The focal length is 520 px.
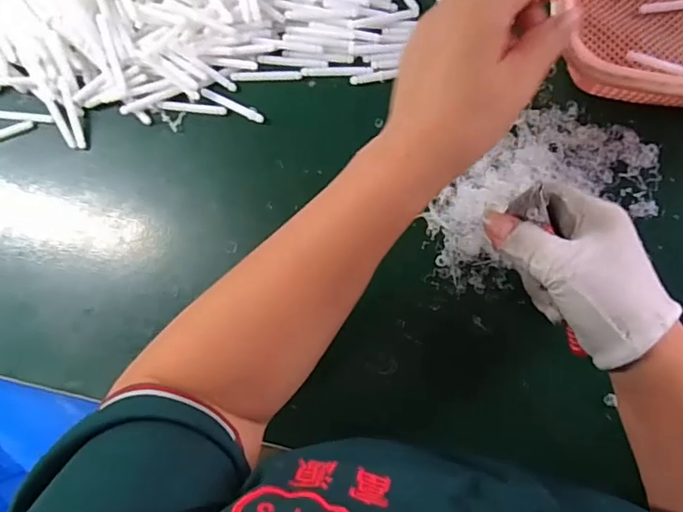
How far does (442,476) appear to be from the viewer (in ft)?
0.835

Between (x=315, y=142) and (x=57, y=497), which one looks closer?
(x=57, y=497)

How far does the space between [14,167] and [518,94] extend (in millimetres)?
416

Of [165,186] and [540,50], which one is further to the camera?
[165,186]

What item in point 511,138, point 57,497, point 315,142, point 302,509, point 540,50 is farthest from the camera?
point 315,142

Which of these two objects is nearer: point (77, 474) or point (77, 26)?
point (77, 474)

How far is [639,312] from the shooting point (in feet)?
0.851

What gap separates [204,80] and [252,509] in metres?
0.347

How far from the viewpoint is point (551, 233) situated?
0.940 ft

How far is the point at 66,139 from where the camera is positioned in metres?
0.468

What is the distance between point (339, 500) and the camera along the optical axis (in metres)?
0.222

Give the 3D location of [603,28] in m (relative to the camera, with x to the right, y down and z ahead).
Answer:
(0.206, -0.177, 0.395)

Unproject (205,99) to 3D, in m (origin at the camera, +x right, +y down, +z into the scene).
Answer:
(-0.107, -0.127, 0.450)

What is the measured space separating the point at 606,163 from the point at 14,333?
1.560 feet

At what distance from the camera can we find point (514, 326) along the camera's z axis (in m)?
0.373

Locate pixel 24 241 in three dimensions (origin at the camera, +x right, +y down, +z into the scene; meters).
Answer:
(-0.255, -0.010, 0.463)

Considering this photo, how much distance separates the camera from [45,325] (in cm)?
43.9

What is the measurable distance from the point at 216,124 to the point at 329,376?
0.745 ft

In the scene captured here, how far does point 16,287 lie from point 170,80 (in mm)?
208

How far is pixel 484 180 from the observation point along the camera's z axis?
38.5 centimetres

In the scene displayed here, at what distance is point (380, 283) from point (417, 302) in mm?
32

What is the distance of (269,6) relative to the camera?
44.3 centimetres

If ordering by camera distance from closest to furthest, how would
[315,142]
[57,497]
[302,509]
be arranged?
[302,509], [57,497], [315,142]
